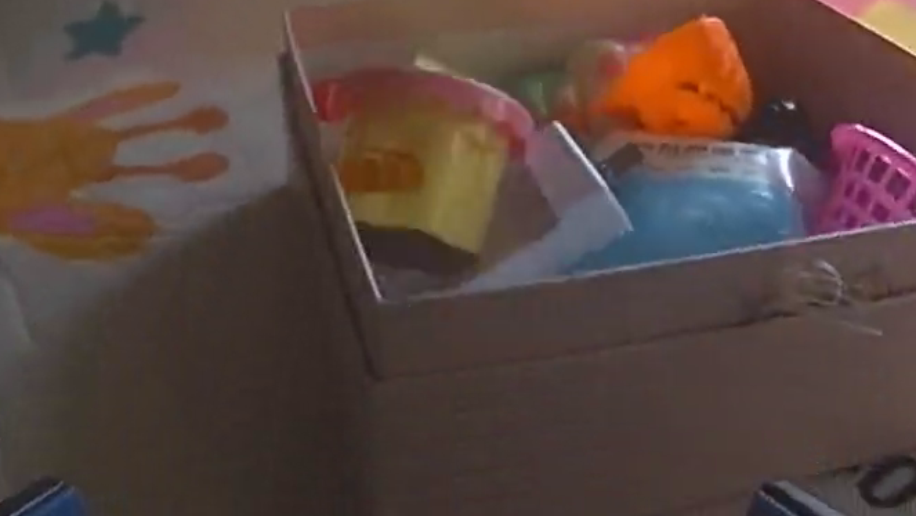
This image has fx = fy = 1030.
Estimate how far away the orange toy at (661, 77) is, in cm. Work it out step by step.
Actual size ≈ 4.3 cm
Edges: (615, 77), (748, 77)
Size in pixels = 748 - 615 = 133 px
Depth = focal length · actual size / size in pixels = 1030 · 4.3 / 133 = 33.3 cm
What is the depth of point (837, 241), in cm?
20.1
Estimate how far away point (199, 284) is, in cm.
32.3
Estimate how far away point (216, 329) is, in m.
0.302
